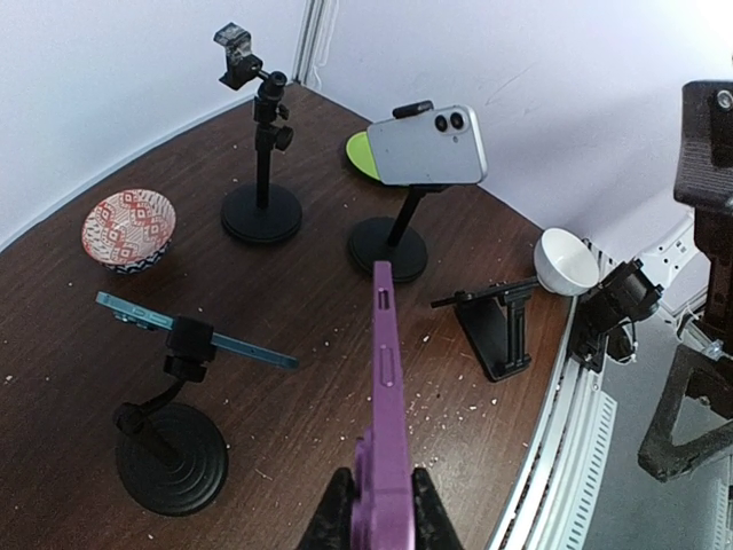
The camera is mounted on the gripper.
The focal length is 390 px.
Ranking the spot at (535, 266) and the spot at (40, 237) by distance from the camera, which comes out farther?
the spot at (535, 266)
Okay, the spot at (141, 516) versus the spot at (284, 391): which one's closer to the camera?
the spot at (141, 516)
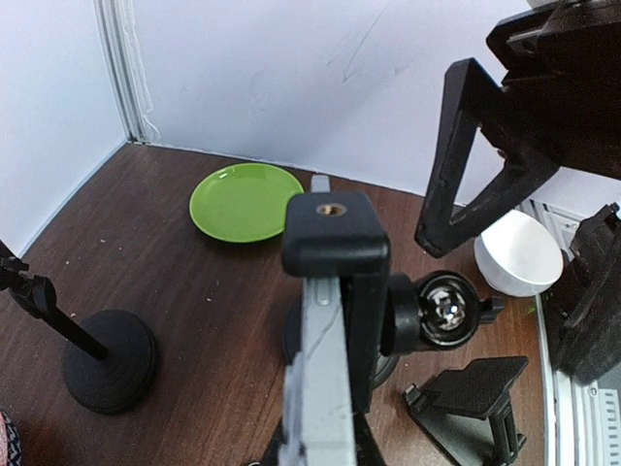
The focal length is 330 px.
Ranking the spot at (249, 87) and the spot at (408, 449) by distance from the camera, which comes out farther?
the spot at (249, 87)
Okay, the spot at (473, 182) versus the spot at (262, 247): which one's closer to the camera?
the spot at (262, 247)
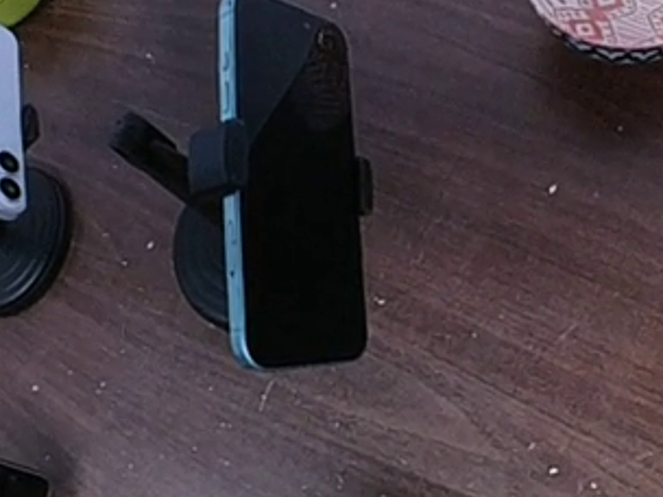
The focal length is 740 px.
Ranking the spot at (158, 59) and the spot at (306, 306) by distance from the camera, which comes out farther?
the spot at (158, 59)
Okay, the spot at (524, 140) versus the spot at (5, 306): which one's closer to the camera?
the spot at (524, 140)
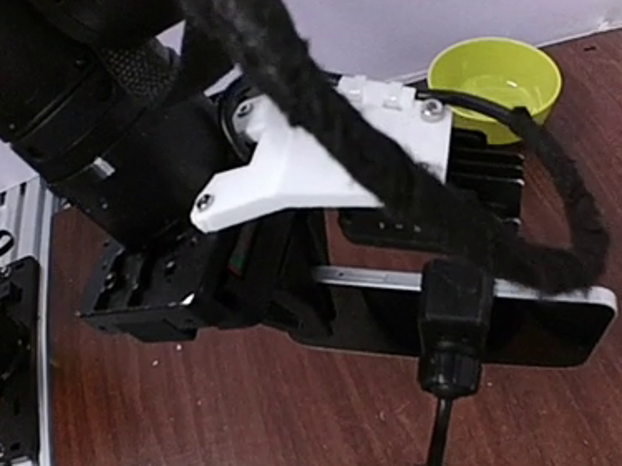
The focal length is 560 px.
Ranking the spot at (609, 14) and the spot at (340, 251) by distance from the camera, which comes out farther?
the spot at (609, 14)
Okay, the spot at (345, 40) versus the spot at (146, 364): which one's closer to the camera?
the spot at (146, 364)
